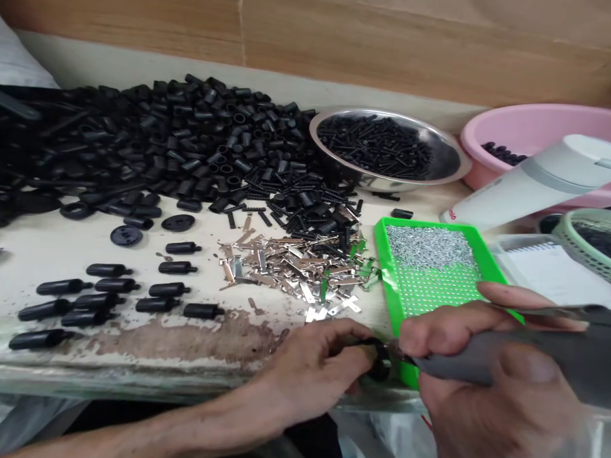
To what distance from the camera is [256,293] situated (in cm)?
25.0

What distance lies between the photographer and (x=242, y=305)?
24.1cm

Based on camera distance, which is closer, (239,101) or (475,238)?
(475,238)

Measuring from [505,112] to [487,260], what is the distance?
0.394m

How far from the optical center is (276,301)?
0.816 ft

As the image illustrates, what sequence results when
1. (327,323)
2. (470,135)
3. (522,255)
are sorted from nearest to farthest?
(327,323), (522,255), (470,135)

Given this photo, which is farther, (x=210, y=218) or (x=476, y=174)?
(x=476, y=174)

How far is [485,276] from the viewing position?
0.297 metres

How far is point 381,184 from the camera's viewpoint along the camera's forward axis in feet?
1.201

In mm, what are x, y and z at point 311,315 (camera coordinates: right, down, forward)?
(6, 130, 245)

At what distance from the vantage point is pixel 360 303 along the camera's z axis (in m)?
0.262

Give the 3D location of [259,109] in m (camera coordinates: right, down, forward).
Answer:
(-0.088, -0.303, 0.396)

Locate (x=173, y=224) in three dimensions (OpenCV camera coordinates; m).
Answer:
(-0.177, -0.008, 0.277)

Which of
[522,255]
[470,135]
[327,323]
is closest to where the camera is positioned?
[327,323]

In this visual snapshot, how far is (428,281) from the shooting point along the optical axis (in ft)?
0.935

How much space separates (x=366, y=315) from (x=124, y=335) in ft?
0.839

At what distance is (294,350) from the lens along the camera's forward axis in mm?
166

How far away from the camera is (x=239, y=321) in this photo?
0.231m

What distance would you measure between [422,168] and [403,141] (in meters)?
0.081

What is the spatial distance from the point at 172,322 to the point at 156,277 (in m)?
0.071

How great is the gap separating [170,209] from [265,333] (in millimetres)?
252

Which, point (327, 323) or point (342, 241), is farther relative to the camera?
point (342, 241)

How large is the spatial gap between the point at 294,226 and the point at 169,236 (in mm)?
170
